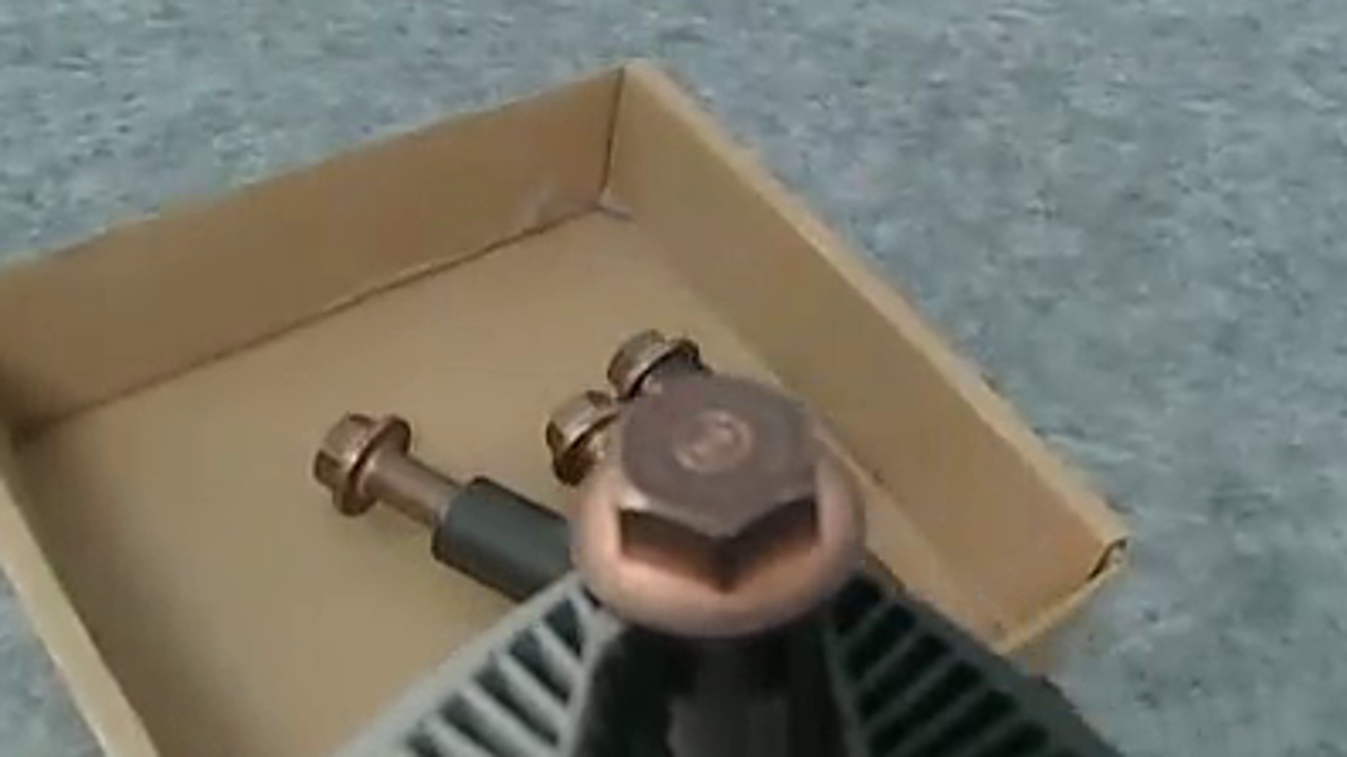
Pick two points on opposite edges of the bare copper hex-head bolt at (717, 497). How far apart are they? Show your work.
Physical span ≈ 1.9 cm
Edges: (717, 375), (717, 636)
Span in pixels = 636 − 375 = 261 px
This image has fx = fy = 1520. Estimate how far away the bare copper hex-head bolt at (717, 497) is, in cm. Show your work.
Depth = focal length × physical span / span in pixels = 1520 × 1.9 / 261 = 11.1 cm
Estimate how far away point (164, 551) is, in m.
0.305
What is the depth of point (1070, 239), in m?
0.411
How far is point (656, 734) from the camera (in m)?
0.117
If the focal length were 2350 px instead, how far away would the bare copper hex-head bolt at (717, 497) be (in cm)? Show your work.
Depth = focal length × physical span / span in pixels = 2350 × 1.9 / 261 = 17.1 cm
